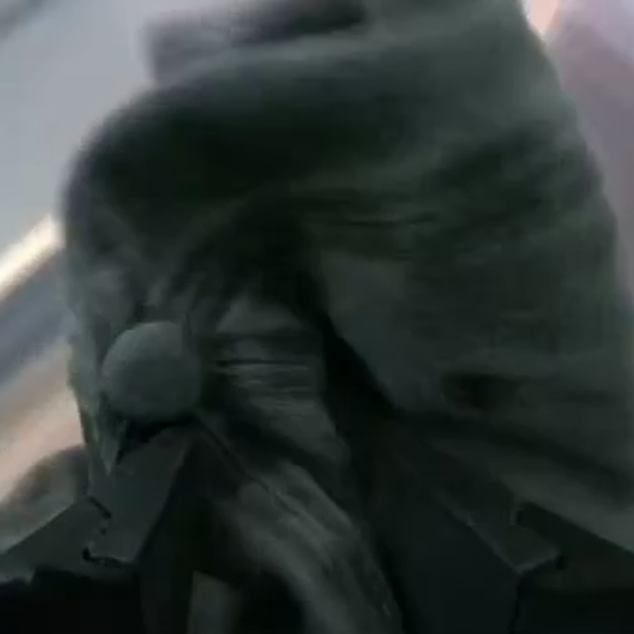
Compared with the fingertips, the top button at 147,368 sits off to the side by 24 mm to the left.
